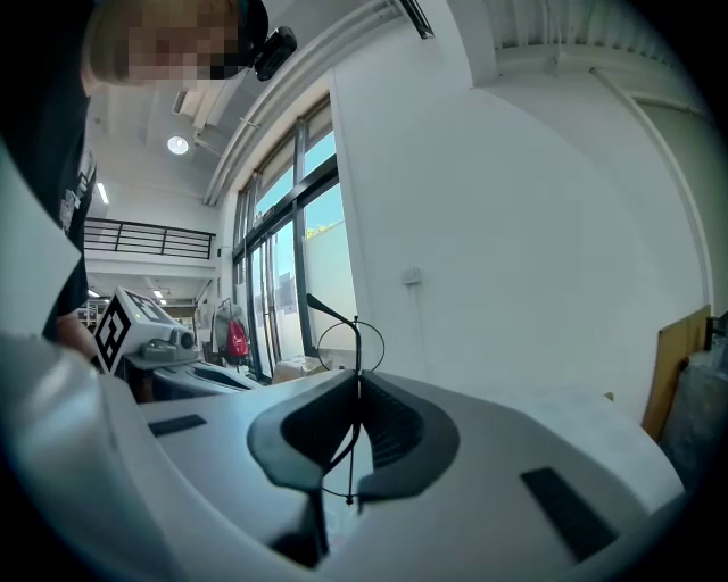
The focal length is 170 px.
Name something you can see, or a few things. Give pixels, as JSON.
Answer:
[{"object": "upper-level railing", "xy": [147, 240]}]

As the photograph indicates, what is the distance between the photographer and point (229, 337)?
84.92 inches

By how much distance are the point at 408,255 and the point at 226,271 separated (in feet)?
12.430

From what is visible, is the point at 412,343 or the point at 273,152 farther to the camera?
the point at 273,152

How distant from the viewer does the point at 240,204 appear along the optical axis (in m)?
3.266

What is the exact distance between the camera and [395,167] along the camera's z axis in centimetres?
89.1

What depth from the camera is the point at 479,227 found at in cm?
65.5

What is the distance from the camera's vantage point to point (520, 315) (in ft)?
1.830

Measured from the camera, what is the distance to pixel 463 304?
0.702 meters

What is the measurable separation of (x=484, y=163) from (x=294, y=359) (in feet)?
6.311

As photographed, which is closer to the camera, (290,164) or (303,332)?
(303,332)

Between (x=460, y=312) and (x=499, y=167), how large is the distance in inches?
28.13

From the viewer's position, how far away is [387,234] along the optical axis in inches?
36.30

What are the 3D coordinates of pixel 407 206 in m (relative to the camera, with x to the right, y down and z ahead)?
(0.243, -0.435, 0.852)

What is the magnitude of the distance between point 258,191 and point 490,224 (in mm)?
3793

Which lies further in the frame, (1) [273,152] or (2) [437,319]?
(1) [273,152]

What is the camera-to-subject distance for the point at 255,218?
8.590ft

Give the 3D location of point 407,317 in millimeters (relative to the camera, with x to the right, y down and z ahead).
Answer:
(231, 155, 848)
